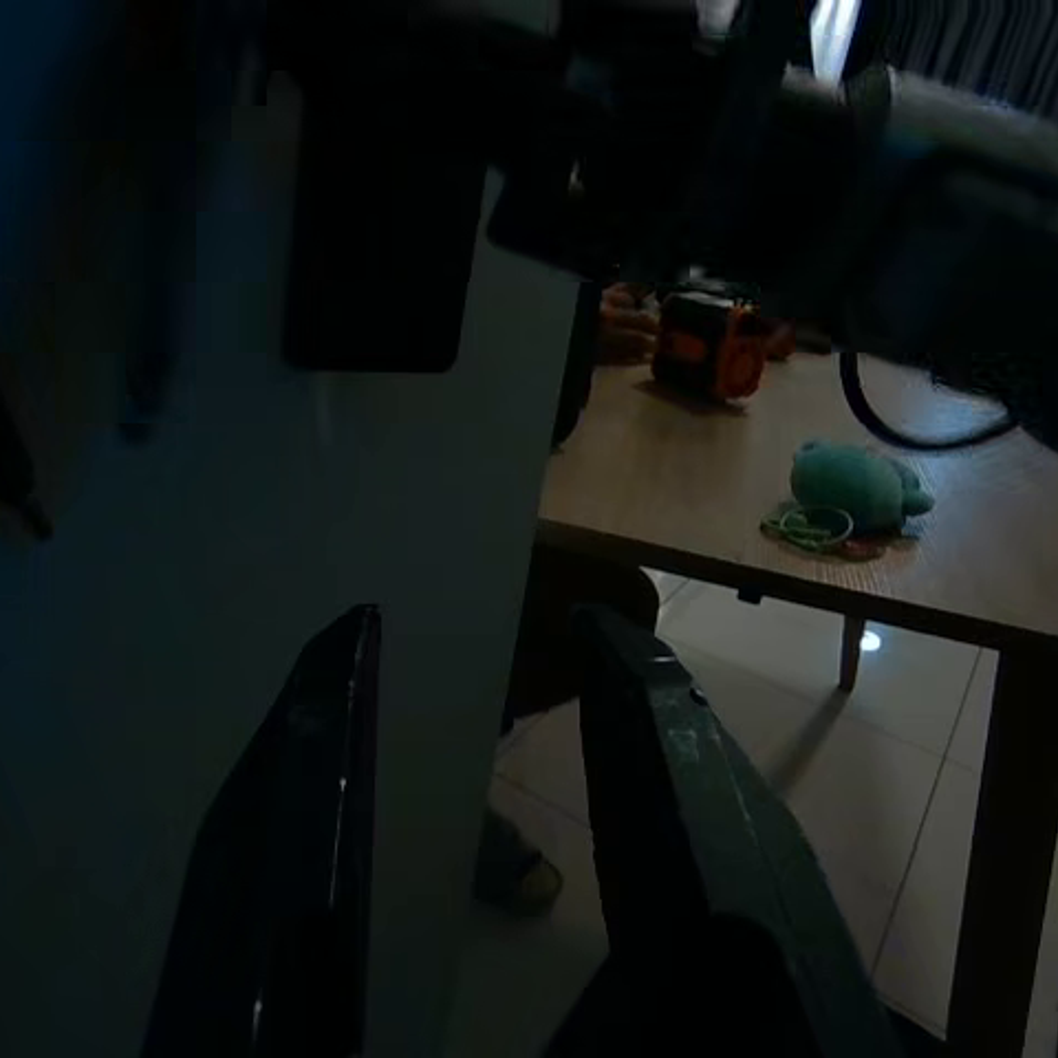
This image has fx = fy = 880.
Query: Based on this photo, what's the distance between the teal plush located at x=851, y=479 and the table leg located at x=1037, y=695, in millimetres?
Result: Approximately 165 millimetres.
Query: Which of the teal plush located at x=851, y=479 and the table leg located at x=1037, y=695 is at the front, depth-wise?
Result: Closer: the table leg
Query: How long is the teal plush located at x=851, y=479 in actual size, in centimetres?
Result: Around 8.3 centimetres long.
